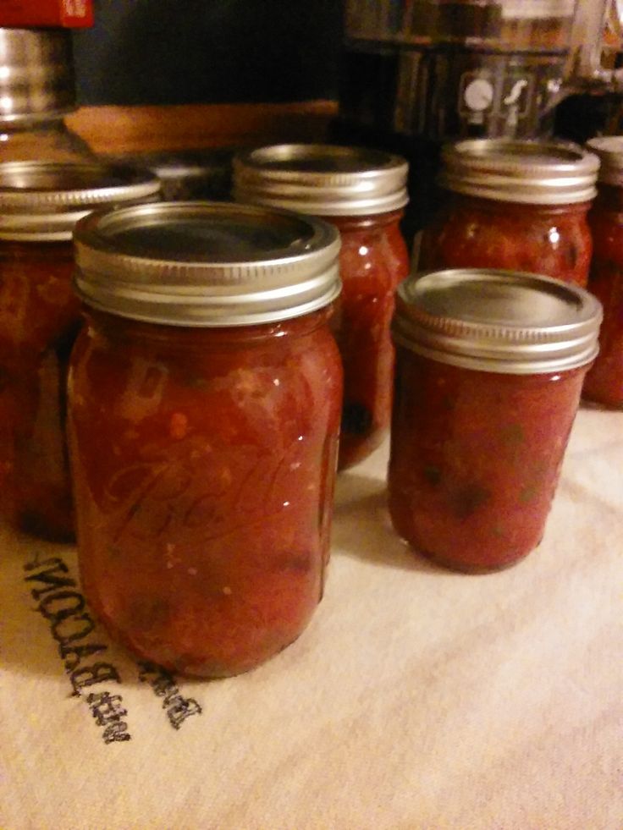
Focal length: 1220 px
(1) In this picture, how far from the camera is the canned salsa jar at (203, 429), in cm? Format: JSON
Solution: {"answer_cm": 33.8}
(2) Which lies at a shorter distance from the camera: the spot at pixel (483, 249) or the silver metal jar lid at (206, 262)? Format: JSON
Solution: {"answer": "silver metal jar lid at (206, 262)"}
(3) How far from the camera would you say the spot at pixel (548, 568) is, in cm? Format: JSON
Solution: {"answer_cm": 44.3}
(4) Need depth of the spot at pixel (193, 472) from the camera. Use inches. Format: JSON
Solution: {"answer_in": 13.5}
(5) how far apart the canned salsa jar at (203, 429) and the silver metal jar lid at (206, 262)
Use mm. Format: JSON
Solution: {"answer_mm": 47}
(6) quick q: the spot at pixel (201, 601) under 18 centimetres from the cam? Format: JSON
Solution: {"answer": false}
